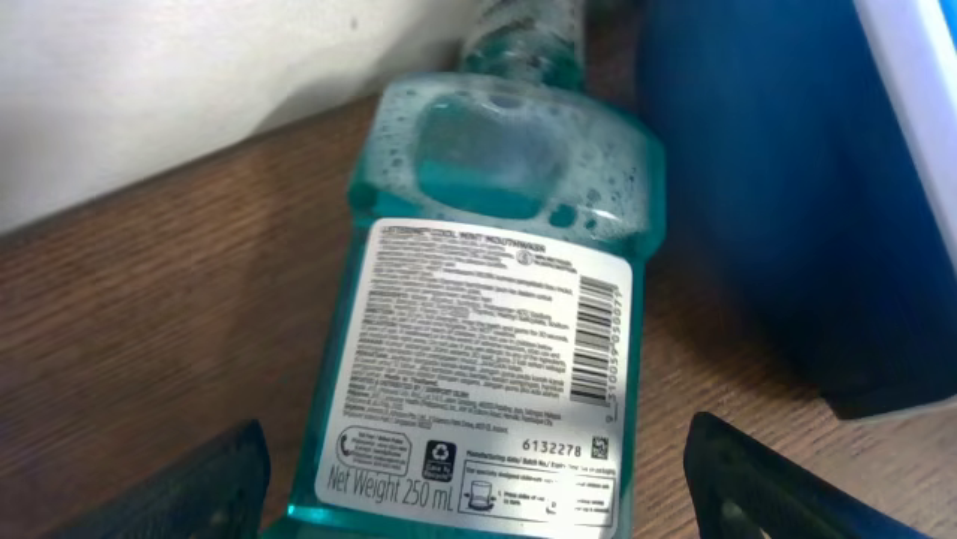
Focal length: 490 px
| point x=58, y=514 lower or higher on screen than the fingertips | lower |
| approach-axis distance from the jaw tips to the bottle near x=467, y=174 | 1.0 in |
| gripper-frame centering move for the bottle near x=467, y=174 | 0.1 in left, 1.8 in up |
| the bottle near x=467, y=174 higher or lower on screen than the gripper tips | higher |
